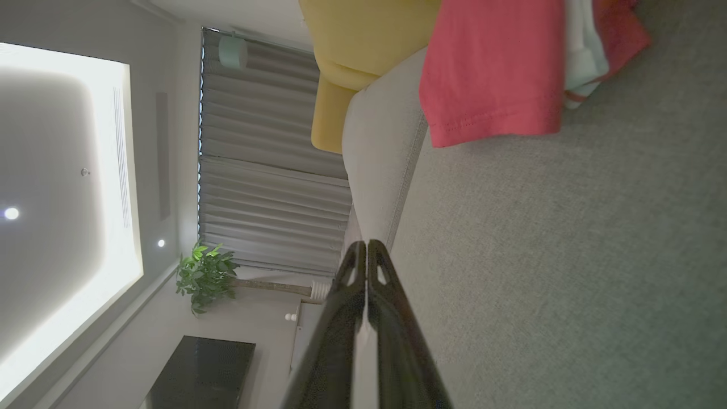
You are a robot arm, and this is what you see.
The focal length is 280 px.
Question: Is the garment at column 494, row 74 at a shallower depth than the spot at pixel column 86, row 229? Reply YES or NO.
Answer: YES

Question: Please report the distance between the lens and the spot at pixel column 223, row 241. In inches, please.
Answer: 160.1in

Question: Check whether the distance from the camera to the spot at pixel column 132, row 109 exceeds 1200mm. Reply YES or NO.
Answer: YES

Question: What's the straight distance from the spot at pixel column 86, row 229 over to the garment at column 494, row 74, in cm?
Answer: 340.4cm

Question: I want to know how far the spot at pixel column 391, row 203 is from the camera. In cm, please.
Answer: 62.5cm

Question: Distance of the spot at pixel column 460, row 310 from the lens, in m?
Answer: 0.216m

